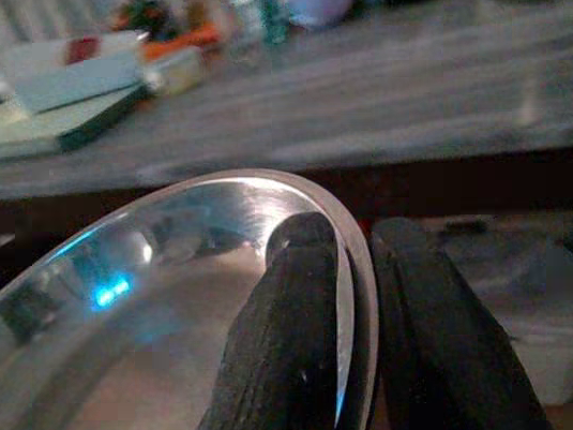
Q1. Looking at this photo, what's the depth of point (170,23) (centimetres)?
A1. 90.9 cm

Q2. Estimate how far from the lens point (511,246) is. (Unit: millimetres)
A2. 846 mm

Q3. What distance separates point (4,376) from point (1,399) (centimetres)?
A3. 0.9 cm

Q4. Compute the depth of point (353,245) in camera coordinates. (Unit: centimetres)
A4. 10.6 cm

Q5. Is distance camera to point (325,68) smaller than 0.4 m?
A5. no

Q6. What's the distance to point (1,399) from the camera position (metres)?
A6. 0.174 m

